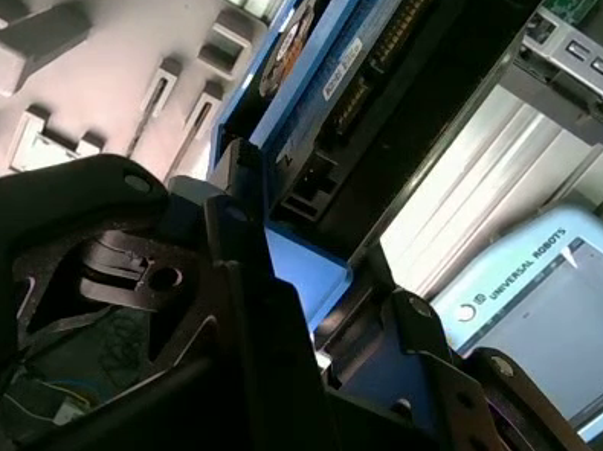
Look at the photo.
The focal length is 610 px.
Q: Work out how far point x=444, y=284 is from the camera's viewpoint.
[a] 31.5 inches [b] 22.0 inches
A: b
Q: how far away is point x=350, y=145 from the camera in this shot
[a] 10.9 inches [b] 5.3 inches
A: b
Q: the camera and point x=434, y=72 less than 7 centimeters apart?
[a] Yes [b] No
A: b
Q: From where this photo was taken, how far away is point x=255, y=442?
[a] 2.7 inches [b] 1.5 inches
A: a
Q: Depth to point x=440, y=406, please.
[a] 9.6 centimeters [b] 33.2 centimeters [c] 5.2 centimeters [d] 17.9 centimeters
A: a
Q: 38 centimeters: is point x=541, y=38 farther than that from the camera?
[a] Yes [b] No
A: b
